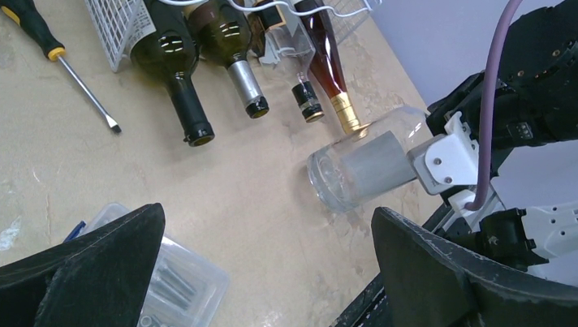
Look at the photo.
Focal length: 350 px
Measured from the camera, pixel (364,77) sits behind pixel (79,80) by 13 in.
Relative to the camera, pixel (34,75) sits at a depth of 13 in.
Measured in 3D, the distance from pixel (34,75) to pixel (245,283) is 12 in.
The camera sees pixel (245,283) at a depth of 15 in.
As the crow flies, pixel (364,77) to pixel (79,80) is 20 in.
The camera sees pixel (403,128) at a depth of 16 in.
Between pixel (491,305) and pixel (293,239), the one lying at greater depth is pixel (293,239).
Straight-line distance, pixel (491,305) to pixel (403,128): 14 in.
